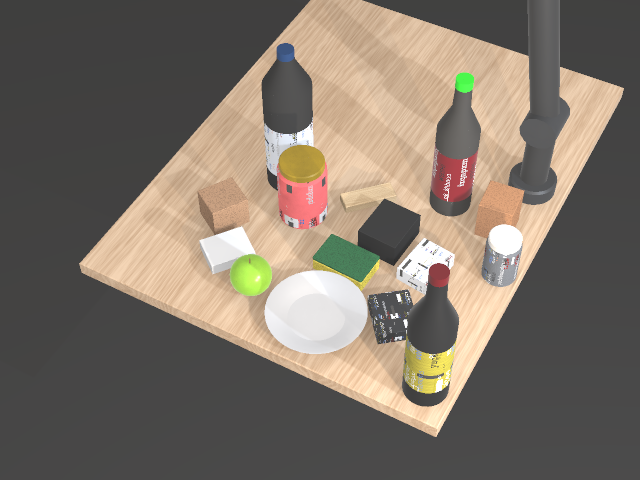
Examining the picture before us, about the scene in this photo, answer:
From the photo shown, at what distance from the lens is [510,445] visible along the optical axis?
2.72 metres

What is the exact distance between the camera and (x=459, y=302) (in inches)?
74.44

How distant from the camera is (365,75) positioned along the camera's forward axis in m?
2.26

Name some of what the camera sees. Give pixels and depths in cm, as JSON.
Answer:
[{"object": "bottle", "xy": [430, 342], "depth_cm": 162.2}]

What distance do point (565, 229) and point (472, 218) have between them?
1231mm

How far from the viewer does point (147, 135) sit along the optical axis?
134.87 inches

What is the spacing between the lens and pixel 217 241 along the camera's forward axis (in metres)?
1.95

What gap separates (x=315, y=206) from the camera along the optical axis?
6.408 ft

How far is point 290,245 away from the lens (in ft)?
6.48

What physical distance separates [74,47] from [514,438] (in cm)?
197.9

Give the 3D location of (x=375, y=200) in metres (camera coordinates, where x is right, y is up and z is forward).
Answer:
(0.102, 0.072, 2.020)

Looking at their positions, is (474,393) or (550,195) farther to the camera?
(474,393)

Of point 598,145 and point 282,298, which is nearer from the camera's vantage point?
point 282,298

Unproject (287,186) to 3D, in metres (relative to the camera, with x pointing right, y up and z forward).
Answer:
(-0.056, 0.093, 1.914)

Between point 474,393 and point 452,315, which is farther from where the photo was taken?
point 474,393

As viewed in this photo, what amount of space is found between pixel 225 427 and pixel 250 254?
991 millimetres

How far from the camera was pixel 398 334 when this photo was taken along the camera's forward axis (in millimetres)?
1824

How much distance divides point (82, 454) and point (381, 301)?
117.9 cm
